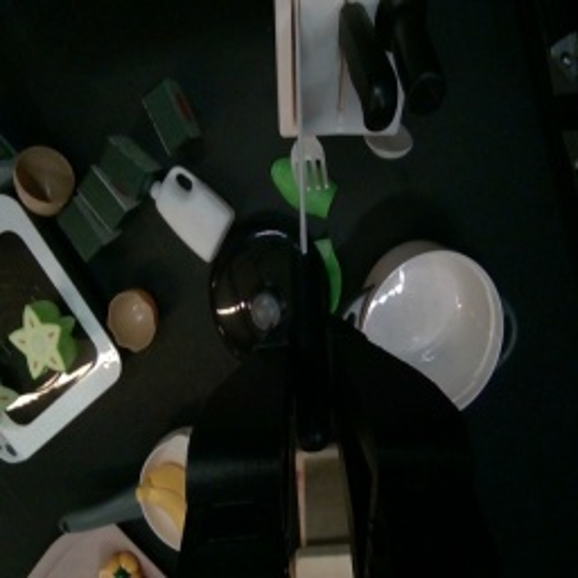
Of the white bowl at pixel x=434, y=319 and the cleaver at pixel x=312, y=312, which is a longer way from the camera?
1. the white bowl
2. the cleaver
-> 1
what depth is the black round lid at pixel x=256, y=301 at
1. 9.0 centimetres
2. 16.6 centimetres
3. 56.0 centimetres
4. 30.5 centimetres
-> 4
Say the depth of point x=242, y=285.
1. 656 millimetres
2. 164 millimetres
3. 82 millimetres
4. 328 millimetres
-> 4
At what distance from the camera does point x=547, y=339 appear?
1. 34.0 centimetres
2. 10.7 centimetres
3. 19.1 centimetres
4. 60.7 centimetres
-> 1
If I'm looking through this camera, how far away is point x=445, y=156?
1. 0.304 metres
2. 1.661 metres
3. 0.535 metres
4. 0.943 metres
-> 1
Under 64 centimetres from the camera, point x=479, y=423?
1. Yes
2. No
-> 1
